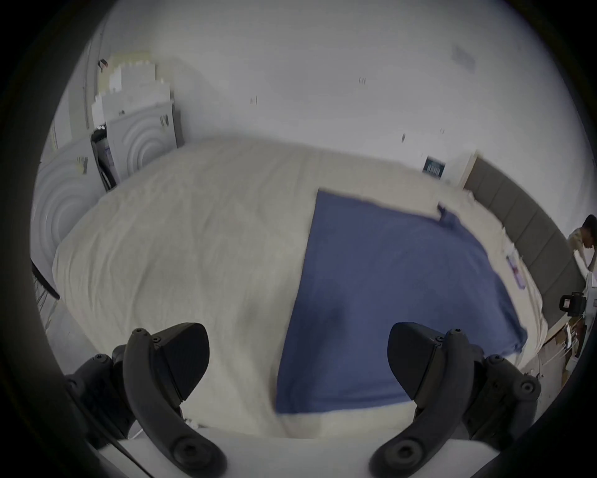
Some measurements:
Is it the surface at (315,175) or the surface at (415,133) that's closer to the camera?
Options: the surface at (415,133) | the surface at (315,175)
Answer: the surface at (315,175)
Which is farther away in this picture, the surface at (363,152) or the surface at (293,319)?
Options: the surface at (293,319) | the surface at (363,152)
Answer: the surface at (363,152)
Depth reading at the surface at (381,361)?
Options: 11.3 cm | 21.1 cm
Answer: 21.1 cm
